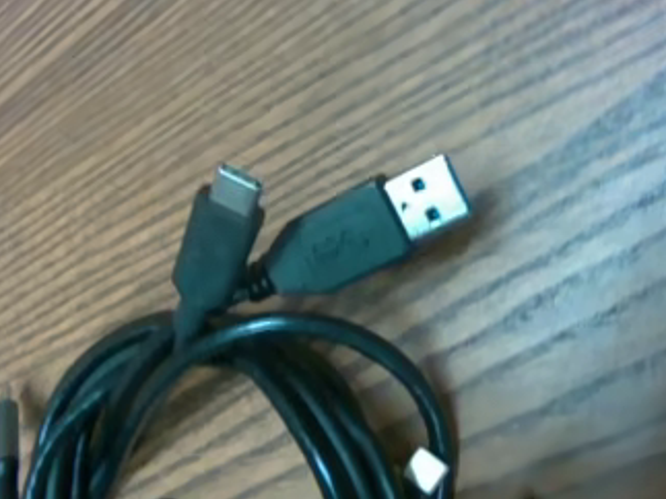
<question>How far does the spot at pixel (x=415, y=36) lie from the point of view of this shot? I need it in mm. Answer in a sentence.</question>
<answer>The distance from the camera to the spot at pixel (x=415, y=36) is 159mm.</answer>
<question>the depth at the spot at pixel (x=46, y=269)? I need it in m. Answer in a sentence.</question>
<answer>The z-distance from the camera to the spot at pixel (x=46, y=269) is 0.212m.</answer>
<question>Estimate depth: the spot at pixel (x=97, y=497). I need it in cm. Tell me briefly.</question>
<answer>The spot at pixel (x=97, y=497) sits 18.4cm from the camera.</answer>
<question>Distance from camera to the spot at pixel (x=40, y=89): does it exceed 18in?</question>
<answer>no</answer>
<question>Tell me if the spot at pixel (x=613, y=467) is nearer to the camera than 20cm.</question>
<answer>yes</answer>
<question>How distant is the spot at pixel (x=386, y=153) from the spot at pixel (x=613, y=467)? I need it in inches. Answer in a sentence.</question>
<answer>The vector from the spot at pixel (x=613, y=467) to the spot at pixel (x=386, y=153) has a length of 3.3in.</answer>
